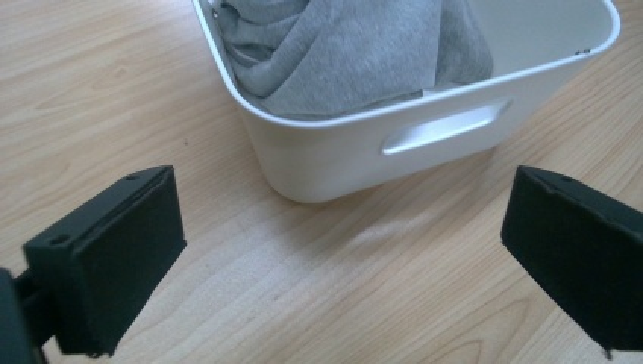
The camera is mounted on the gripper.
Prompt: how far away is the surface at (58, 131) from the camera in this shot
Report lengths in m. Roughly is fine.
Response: Around 0.23 meters.

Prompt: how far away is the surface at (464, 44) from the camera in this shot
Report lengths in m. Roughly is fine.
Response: Around 0.24 meters.

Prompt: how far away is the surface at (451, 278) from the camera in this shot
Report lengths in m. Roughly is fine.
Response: Around 0.20 meters.

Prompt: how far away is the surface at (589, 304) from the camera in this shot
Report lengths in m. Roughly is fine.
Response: Around 0.07 meters.

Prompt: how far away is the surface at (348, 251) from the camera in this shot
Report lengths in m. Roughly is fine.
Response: Around 0.20 meters.

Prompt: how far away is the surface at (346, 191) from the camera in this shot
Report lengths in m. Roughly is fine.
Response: Around 0.21 meters.

